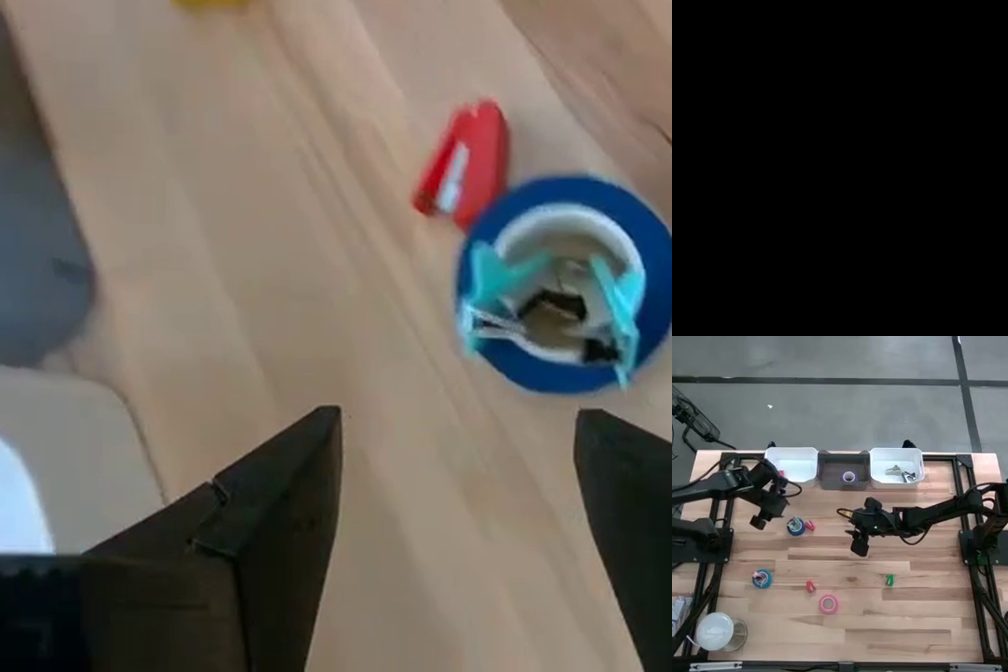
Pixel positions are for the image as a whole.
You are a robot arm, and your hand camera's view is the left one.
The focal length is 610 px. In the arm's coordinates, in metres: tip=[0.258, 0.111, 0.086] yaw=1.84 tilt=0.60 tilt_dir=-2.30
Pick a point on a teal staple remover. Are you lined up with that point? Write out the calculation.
Teal staple remover: pixel (549, 318)
Going straight down, the gripper lands at: (548, 439)
Offset right in the picture ≈ 0.006 m
Offset up in the picture ≈ 0.036 m
Picture right, in the arm's axes = (cos(yaw), sin(yaw)) = (cos(1.84), sin(1.84)) = (-0.266, 0.964)
Picture up, in the arm's axes = (-sin(yaw), cos(yaw)) = (-0.964, -0.266)
Move = offset right * picture right + offset up * picture up = 0.006 * (-0.266, 0.964) + 0.036 * (-0.964, -0.266) = (-0.036, -0.004) m
Goal = tip + move = (0.258, 0.111) + (-0.036, -0.004) = (0.222, 0.107) m
Distance to move = sqrt((-0.036)^2 + (-0.004)^2) = 0.036 m
Lined up (within 0.02 m)? 0.036 >= 0.02, so no
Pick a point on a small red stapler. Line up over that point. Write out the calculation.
Small red stapler: pixel (459, 162)
Going straight down, the gripper lands at: (548, 439)
Offset right in the picture ≈ -0.022 m
Offset up in the picture ≈ 0.090 m
Picture right, in the arm's axes = (cos(yaw), sin(yaw)) = (cos(1.84), sin(1.84)) = (-0.266, 0.964)
Picture up, in the arm's axes = (-sin(yaw), cos(yaw)) = (-0.964, -0.266)
Move = offset right * picture right + offset up * picture up = -0.022 * (-0.266, 0.964) + 0.090 * (-0.964, -0.266) = (-0.081, -0.045) m
Goal = tip + move = (0.258, 0.111) + (-0.081, -0.045) = (0.177, 0.066) m
Distance to move = sqrt((-0.081)^2 + (-0.045)^2) = 0.093 m
Lined up already (within 0.02 m)? 0.093 >= 0.02, so no
